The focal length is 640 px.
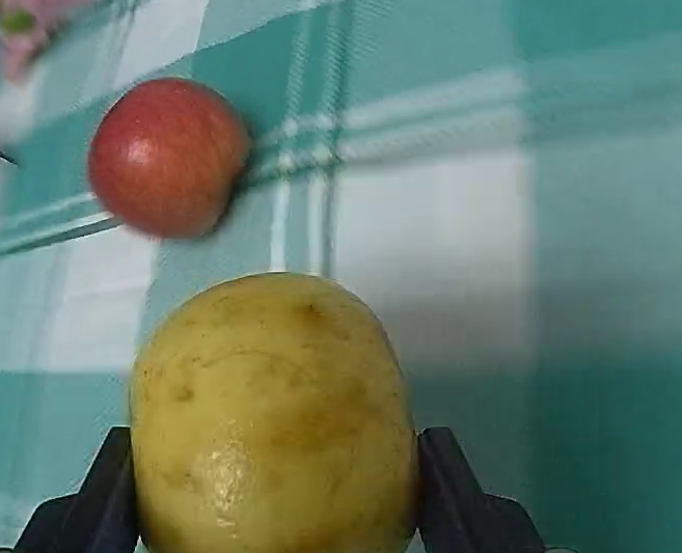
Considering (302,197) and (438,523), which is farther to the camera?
(302,197)

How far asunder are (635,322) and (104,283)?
0.767 feet

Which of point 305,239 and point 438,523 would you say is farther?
point 305,239

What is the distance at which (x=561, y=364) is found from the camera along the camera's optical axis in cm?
17.5

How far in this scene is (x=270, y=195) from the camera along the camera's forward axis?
256 millimetres

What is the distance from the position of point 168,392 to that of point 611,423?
0.393ft

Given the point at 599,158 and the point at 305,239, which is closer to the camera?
the point at 599,158

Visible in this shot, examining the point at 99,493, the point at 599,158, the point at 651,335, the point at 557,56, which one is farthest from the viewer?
the point at 557,56

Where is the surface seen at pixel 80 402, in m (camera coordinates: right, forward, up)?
(-0.119, 0.273, -0.058)

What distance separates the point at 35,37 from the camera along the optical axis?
42.5 cm

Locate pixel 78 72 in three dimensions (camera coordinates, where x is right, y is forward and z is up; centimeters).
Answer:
(-17.6, 39.4, 14.1)

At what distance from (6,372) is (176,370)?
26.3 cm

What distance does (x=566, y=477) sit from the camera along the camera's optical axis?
162 mm

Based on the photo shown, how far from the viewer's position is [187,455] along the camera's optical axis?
0.324 ft

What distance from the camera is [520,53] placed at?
0.218 metres

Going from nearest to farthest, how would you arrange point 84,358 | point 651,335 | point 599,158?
point 651,335 → point 599,158 → point 84,358

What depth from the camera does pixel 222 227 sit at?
26.3 cm

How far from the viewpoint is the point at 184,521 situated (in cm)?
9.8

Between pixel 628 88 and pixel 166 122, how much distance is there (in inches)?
6.37

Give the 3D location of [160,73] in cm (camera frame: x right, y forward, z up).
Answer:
(-9.9, 33.5, 11.4)

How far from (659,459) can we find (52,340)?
0.275 meters

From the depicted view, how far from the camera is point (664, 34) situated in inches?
7.48

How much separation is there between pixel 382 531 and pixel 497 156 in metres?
0.143
